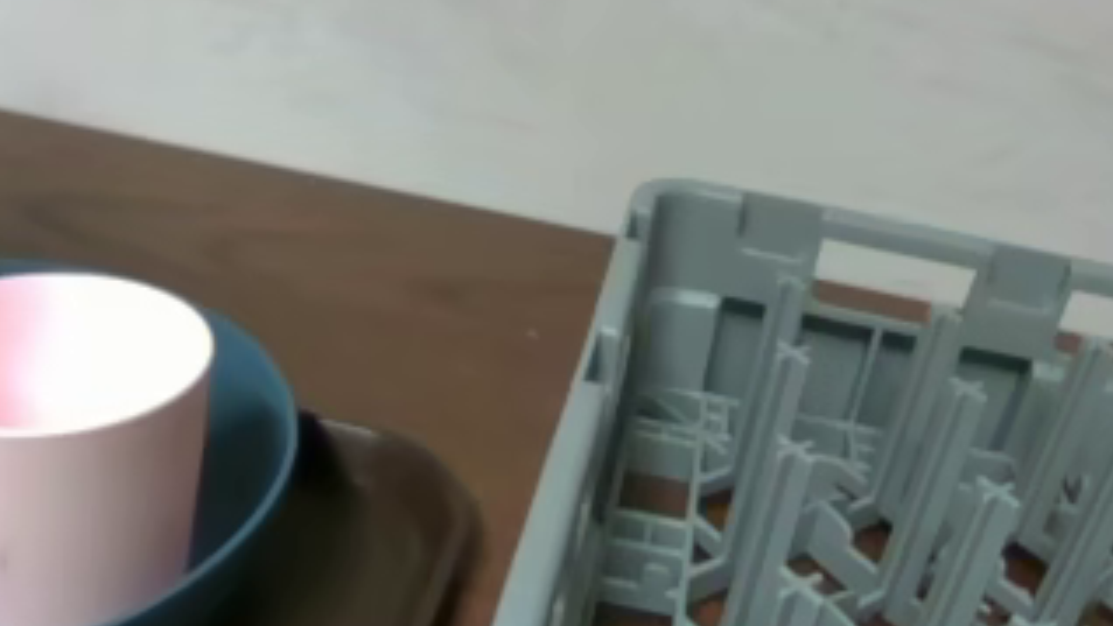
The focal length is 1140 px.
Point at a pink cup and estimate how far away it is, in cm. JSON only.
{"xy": [40, 368], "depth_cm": 30.3}
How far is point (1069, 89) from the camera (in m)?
0.549
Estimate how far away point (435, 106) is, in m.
0.586
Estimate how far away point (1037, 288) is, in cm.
39.4
